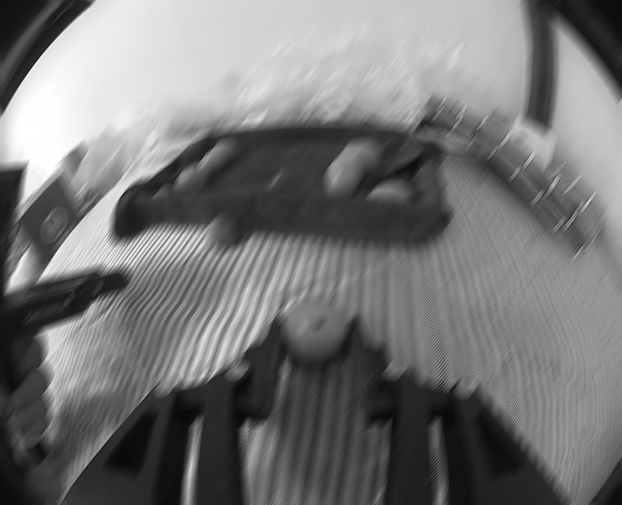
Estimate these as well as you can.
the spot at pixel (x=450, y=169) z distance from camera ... 26 cm
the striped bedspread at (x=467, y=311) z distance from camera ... 13 cm
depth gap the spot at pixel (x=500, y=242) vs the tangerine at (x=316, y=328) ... 7 cm
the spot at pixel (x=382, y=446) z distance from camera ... 9 cm
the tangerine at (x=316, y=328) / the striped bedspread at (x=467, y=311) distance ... 10 cm
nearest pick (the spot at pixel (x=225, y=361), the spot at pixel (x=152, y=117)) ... The spot at pixel (x=225, y=361)
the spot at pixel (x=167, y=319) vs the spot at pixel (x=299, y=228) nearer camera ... The spot at pixel (x=167, y=319)
